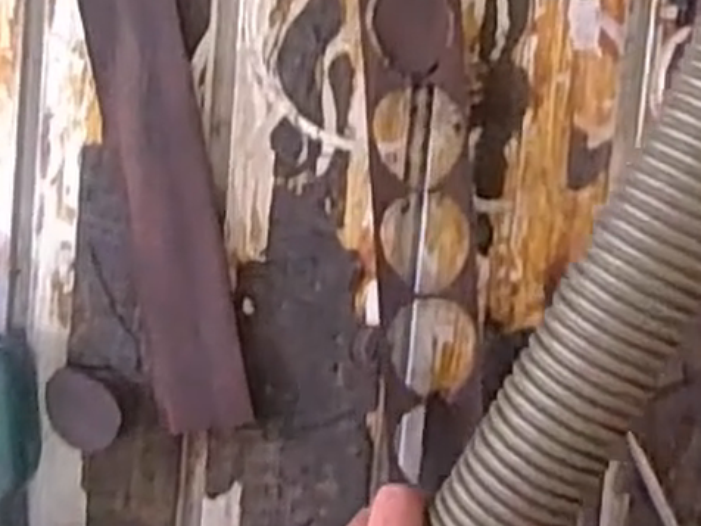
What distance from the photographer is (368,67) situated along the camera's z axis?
52.9 centimetres

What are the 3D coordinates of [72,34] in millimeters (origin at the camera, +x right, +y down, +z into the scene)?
(-142, -116, 535)

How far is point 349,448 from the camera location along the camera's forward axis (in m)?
0.558

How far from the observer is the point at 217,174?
0.549 metres

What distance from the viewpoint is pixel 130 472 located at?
22.15 inches

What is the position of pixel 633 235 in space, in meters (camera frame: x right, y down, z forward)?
(0.088, -0.009, 0.345)

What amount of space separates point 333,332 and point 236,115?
121 mm

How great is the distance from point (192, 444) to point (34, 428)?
0.082 metres

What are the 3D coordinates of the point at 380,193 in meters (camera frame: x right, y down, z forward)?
(0.014, -0.035, 0.536)

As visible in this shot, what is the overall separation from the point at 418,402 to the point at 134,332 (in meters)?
0.150

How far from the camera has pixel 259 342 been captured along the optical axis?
555mm

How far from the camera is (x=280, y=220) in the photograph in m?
0.547

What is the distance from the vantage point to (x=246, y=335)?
21.81 inches

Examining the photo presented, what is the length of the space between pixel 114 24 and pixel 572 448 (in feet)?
1.012

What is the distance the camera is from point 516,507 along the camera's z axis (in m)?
0.362

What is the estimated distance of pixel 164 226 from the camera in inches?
21.11

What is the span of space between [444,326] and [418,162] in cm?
8.4
